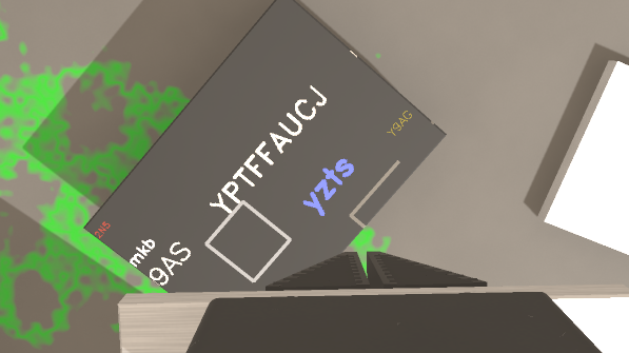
how far sideways is the box at column 267, row 163 from the tool tip
Report lengths in inches.
Answer:
1.4 left
How far does the TCP still need to travel forward to reach the level of the box at column 267, row 163, in inches? Just the number.
Answer:
4.0
What distance along the pointing axis separates the jaws from the tile at column 621, row 169, in inches? Just the number.
Answer:
5.2
Teleop check — nudging the hand 3 inches forward, would it still be short of the point at column 582, row 212?
Answer:
yes
How do I reposition the tool tip sideways and up or down so it's aimed at the tile at column 621, row 169, in inches?
Answer:
5.6 right, 0.0 up
